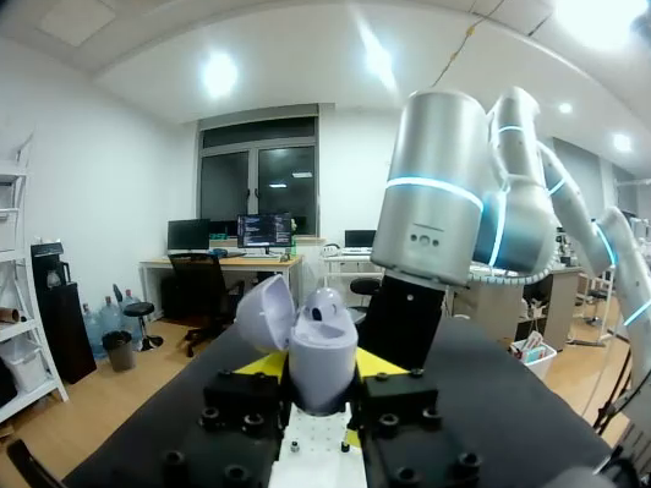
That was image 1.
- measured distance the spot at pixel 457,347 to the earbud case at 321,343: 0.53 m
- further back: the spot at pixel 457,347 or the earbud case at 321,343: the spot at pixel 457,347
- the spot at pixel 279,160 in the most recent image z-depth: 3.04 m
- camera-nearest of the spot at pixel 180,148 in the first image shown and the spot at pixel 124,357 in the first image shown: the spot at pixel 124,357 in the first image shown
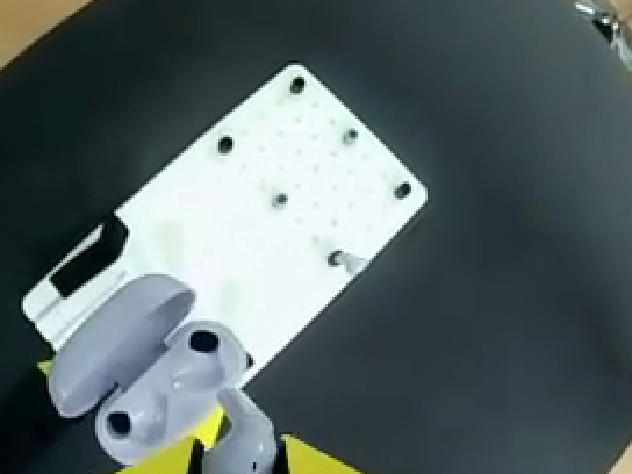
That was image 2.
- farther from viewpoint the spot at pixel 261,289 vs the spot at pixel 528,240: the spot at pixel 528,240
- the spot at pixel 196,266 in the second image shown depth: 0.35 m
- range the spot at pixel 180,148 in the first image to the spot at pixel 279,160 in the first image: 1.43 m
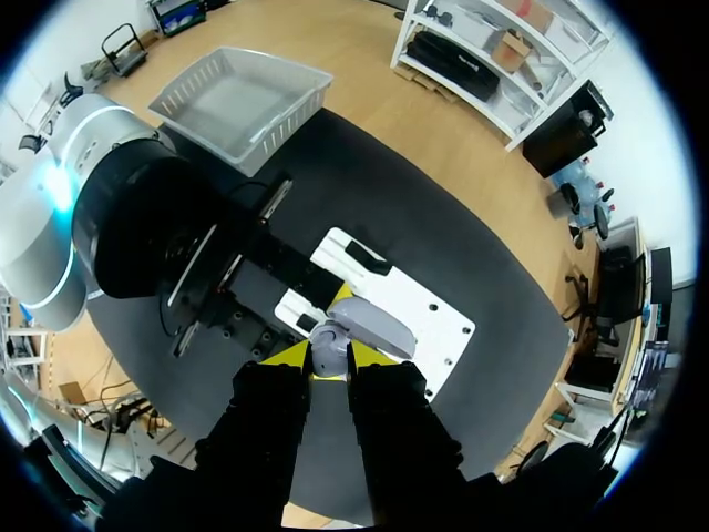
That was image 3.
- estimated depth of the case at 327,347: 0.12 m
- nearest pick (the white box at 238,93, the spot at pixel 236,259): the spot at pixel 236,259
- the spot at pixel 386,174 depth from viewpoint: 0.38 m
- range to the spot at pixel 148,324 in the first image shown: 2.24 m
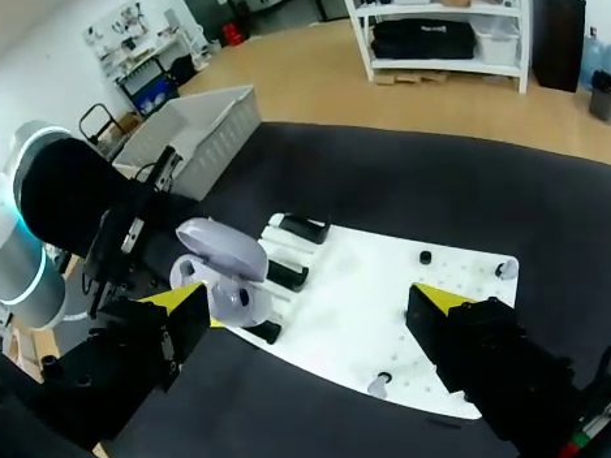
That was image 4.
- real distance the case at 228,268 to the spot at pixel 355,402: 0.19 m
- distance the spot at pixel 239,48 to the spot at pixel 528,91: 3.98 m
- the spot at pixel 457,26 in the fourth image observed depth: 1.26 m
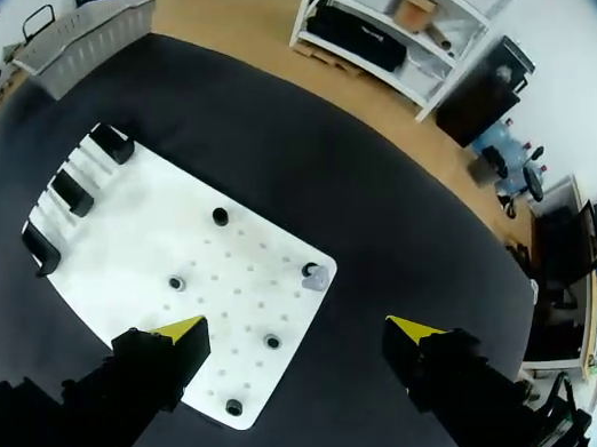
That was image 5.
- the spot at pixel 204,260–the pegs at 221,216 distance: 0.04 m
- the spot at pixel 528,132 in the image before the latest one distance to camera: 1.07 m
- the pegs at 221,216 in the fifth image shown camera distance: 0.17 m
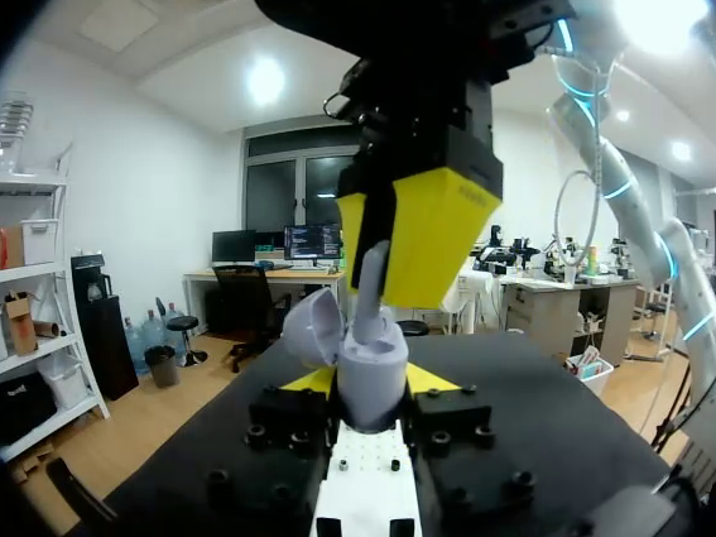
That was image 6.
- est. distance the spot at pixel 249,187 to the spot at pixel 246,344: 2.07 m
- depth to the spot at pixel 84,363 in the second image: 0.11 m
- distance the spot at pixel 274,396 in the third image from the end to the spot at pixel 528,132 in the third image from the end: 1.64 m
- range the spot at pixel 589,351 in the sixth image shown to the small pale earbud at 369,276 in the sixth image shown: 1.72 m
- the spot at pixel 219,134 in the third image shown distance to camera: 0.37 m
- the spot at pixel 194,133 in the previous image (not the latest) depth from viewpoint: 0.21 m
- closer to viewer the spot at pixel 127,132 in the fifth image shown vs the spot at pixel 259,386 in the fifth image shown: the spot at pixel 259,386 in the fifth image shown
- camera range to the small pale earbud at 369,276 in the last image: 0.08 m
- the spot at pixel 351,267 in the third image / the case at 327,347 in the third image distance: 0.23 m
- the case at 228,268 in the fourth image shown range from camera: 0.12 m
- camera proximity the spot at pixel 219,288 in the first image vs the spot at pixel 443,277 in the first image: the spot at pixel 443,277 in the first image
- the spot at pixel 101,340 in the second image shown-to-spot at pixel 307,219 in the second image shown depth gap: 0.26 m
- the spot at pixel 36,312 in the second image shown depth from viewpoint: 0.32 m
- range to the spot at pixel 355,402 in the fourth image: 0.21 m
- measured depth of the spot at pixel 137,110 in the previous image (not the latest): 0.21 m
